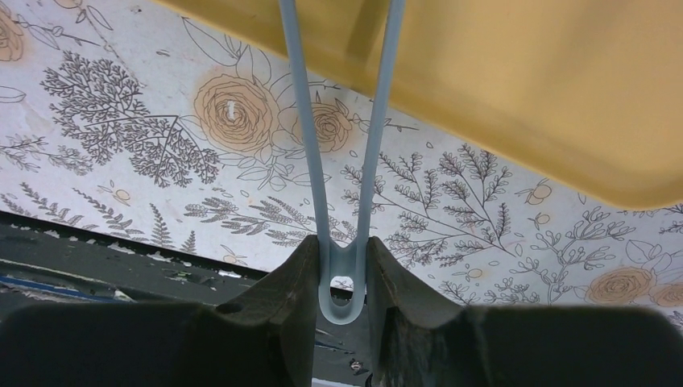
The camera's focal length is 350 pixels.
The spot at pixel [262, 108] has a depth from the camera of 163 mm.
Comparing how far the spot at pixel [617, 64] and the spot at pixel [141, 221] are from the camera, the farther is the spot at pixel [141, 221].
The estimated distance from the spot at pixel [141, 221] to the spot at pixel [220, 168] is 70 mm.
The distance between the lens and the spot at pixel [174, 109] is 165 mm.
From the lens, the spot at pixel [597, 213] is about 192 mm away.
